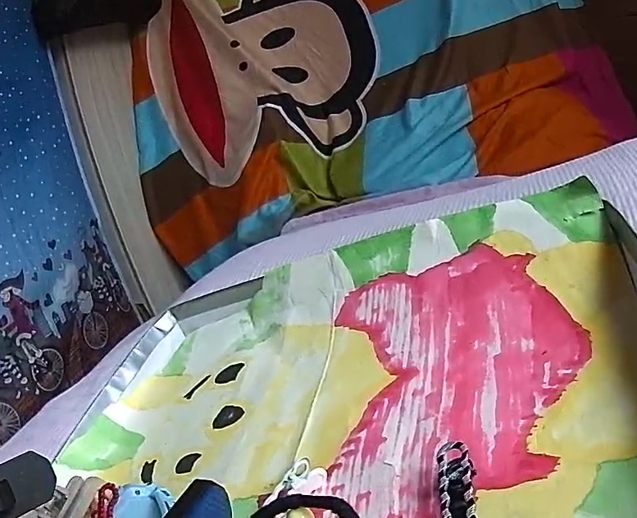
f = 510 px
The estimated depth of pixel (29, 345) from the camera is 0.952 metres.
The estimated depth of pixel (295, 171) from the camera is 1.292 metres.
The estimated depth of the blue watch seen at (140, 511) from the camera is 0.190 metres.
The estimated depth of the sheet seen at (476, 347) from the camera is 0.253 metres.
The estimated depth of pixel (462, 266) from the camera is 0.303 metres.
